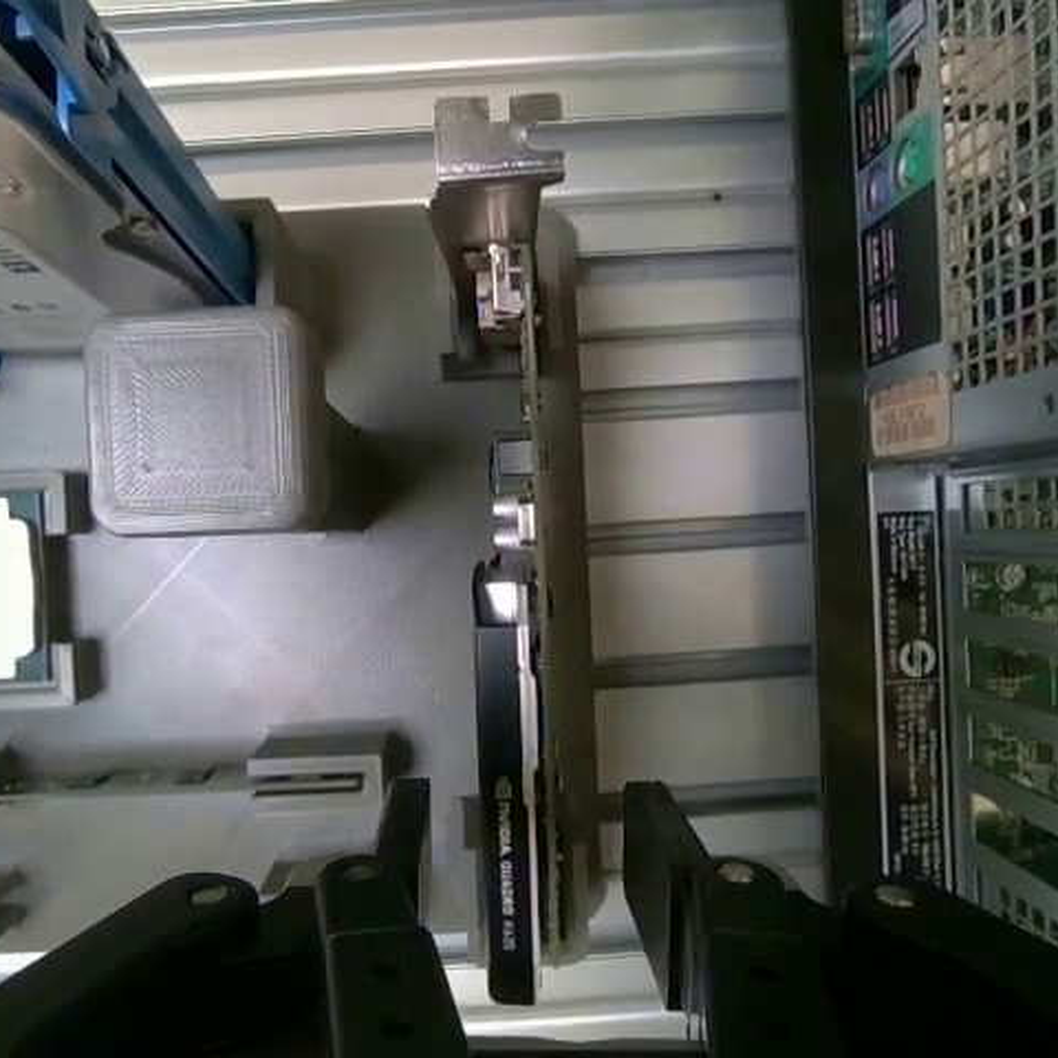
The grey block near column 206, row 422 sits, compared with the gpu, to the left in the photo.
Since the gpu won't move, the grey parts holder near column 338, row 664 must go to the right in the image to meet it.
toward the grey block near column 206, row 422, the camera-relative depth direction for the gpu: closer
